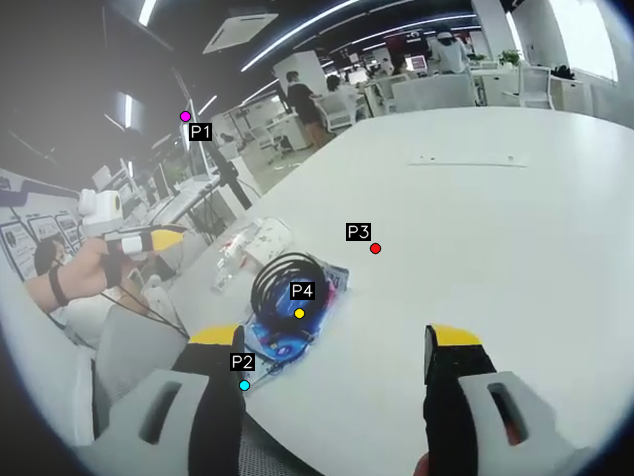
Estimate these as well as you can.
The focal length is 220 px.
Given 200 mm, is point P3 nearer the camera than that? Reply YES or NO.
NO.
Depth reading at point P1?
538 mm.
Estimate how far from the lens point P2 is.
218 mm.
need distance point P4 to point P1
679 mm.
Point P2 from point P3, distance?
267 mm.
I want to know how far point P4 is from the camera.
256 mm.
